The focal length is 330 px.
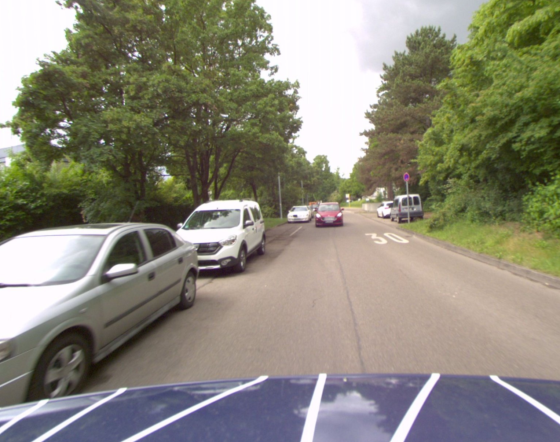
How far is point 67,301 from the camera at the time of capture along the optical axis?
3287mm

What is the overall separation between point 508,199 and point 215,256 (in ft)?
32.5

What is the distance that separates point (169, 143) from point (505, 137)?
11775mm

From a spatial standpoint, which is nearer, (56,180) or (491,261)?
(491,261)

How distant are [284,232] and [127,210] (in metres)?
9.79

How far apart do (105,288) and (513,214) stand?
1080cm

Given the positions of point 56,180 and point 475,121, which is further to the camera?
point 56,180

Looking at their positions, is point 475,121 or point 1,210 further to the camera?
point 1,210

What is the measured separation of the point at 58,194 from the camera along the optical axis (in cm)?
1426

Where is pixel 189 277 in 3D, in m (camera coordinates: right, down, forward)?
(-1.37, 0.90, 5.59)

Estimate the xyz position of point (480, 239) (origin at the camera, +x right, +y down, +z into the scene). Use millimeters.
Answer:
(5795, 540, 8914)

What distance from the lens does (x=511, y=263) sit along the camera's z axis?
6.86 meters

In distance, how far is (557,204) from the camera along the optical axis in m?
6.74

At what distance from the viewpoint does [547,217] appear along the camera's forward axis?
718 centimetres

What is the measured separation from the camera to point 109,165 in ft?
33.0

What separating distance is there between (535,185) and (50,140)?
1488cm

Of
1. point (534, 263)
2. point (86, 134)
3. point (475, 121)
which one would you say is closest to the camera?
point (534, 263)

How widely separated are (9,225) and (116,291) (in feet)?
38.1

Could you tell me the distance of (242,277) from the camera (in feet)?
27.0

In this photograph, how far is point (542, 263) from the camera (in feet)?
20.0

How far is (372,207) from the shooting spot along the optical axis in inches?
1732

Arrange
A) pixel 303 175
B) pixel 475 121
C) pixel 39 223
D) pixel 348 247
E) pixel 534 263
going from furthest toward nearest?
pixel 303 175 > pixel 39 223 > pixel 348 247 > pixel 475 121 > pixel 534 263

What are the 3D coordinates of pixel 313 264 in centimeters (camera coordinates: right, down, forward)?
(101, 120, 933)
